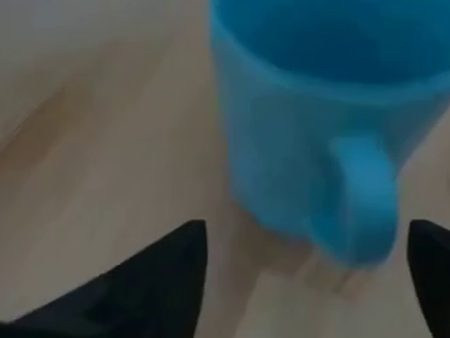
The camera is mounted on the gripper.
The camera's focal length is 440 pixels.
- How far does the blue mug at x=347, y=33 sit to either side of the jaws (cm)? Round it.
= 2 right
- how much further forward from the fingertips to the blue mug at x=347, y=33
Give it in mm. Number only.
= 97
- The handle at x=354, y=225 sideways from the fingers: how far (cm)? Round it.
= 1 right
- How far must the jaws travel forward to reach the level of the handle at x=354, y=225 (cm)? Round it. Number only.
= 1
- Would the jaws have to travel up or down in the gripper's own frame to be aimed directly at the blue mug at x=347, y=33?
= up
